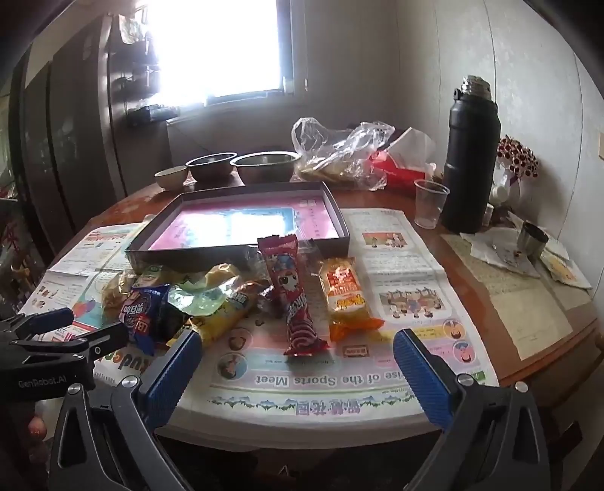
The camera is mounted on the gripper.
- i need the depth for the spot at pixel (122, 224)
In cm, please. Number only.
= 42.8
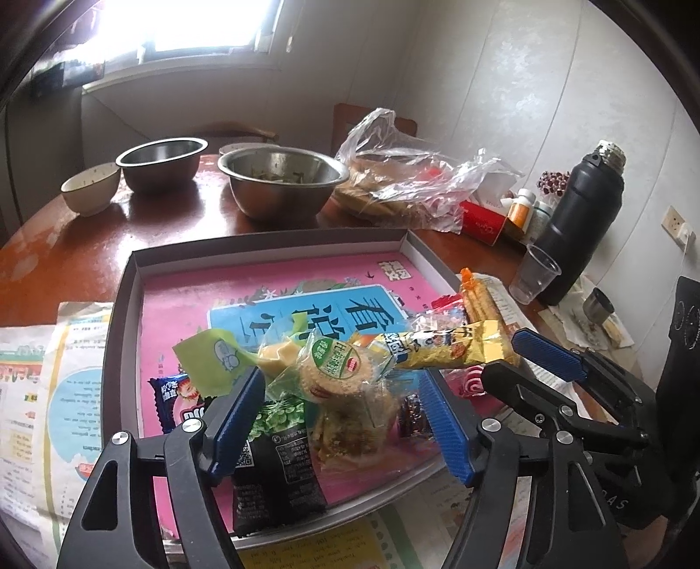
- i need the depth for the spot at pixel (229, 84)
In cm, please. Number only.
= 78.7
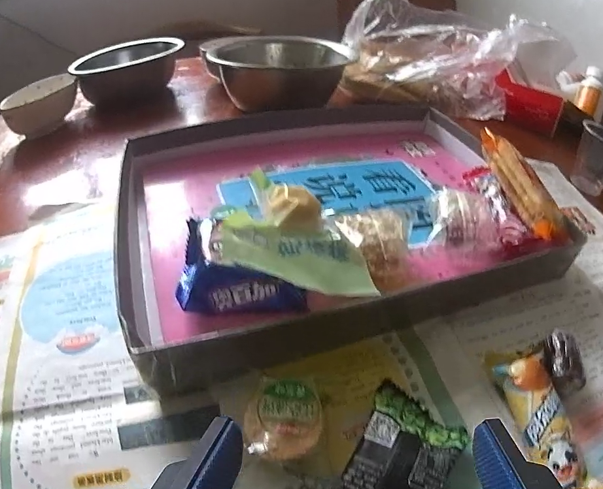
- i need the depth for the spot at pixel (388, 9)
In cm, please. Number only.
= 43.4
